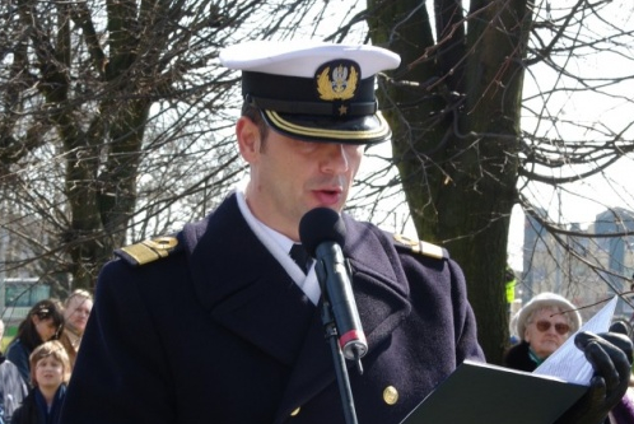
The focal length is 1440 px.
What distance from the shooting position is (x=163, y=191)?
6.76m

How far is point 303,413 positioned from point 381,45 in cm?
295

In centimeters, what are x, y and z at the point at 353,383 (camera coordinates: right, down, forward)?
(7, 35, 295)

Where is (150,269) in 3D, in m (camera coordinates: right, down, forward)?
(-0.35, 0.12, 3.05)

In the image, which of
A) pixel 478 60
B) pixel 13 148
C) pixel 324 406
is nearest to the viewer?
pixel 324 406

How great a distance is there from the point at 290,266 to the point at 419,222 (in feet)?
9.51

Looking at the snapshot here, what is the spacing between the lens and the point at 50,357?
8.18 meters

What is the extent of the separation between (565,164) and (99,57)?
2201 mm

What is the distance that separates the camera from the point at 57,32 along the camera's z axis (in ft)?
22.0

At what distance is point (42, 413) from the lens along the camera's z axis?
8.09 meters

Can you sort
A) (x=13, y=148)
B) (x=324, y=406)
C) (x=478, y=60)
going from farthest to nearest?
1. (x=13, y=148)
2. (x=478, y=60)
3. (x=324, y=406)

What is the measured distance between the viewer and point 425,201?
583 centimetres

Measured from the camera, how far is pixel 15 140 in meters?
7.76

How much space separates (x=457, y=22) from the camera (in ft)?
18.2

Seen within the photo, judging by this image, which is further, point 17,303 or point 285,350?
point 17,303

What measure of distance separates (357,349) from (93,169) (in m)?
4.70

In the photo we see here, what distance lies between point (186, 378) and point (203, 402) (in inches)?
2.4

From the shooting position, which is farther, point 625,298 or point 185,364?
point 625,298

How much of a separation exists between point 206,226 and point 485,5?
2494 mm

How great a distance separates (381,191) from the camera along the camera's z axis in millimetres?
6343

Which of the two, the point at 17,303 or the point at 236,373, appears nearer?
the point at 236,373

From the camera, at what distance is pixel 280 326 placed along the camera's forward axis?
2991mm

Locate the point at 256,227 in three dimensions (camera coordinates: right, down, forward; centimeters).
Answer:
(-13, 3, 311)
